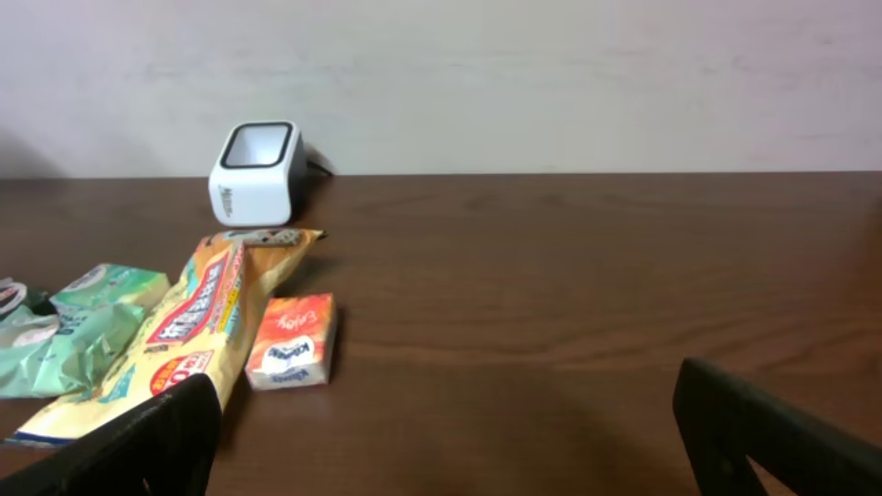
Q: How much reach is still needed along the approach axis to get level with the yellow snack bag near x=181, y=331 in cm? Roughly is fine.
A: 18 cm
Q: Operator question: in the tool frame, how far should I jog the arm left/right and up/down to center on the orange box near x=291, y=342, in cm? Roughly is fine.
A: Left: 10 cm, down: 12 cm
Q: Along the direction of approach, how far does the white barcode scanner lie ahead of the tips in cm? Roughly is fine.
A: 40 cm
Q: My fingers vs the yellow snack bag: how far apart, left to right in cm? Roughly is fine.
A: Left: 18 cm
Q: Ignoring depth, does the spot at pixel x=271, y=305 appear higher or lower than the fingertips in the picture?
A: Higher
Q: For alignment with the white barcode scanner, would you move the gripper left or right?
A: Left
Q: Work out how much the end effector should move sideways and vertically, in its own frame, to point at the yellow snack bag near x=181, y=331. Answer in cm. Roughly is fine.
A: Left: 18 cm, down: 11 cm
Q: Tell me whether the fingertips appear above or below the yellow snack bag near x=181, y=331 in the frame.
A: Below
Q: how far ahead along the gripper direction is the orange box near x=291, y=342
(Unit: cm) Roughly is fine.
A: 18 cm
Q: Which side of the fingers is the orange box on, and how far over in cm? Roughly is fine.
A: Left: 10 cm
